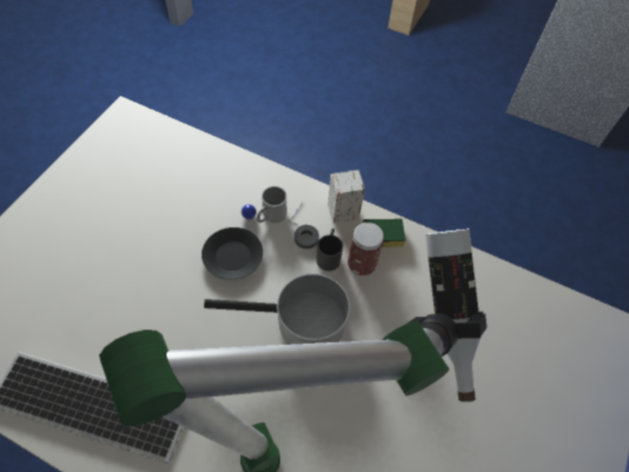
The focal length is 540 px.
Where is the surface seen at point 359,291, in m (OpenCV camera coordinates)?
(0.117, 0.142, 1.385)

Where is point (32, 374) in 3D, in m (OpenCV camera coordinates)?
(-0.643, 0.317, 1.216)

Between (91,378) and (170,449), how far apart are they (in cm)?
25.0

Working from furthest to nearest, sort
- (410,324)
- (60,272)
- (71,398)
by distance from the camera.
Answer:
(60,272), (71,398), (410,324)

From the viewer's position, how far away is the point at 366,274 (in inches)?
55.20

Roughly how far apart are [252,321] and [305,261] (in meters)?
0.217

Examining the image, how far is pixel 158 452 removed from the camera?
114.1 cm

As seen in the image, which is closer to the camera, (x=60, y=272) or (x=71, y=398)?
(x=71, y=398)

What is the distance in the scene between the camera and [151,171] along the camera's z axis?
156.6cm

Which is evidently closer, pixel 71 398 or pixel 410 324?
pixel 410 324

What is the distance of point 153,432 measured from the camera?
1160mm

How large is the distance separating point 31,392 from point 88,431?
0.551ft

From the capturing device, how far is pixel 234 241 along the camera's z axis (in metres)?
1.444

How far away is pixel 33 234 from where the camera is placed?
1435mm

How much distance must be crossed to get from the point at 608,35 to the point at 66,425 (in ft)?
8.661

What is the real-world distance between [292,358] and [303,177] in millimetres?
1037

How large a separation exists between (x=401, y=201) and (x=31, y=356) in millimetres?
1868

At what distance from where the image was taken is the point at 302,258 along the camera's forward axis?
143.0cm

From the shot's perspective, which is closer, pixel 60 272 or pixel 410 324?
pixel 410 324

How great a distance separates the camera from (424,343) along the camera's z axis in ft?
2.196

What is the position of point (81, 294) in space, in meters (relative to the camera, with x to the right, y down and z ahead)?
(-0.584, 0.148, 1.347)

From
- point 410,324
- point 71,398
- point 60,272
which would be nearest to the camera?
point 410,324

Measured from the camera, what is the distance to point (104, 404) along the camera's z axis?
3.897 feet
